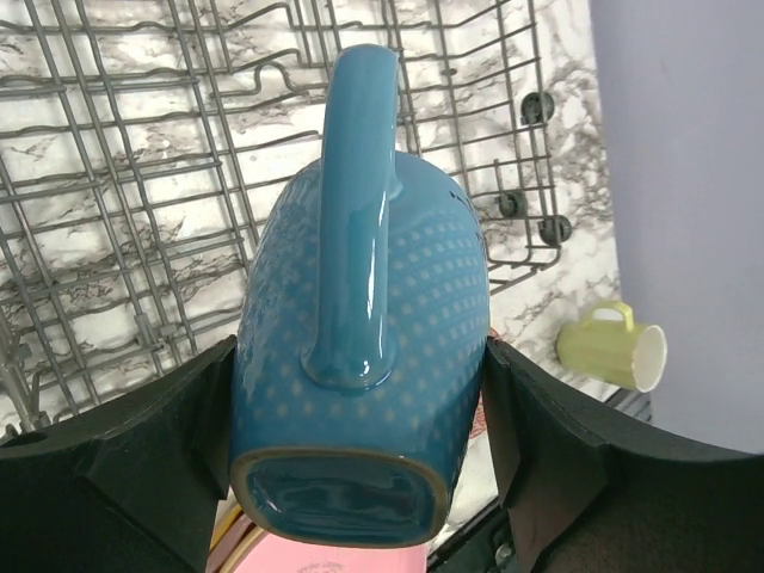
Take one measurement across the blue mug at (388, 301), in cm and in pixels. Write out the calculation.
True span ≈ 6.5 cm
Edge pixels: (249, 279), (489, 317)
Apparent span = √((489 − 249)² + (317 − 279)²) = 243 px
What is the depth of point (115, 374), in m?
0.324
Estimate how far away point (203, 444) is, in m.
0.106
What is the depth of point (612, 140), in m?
0.690
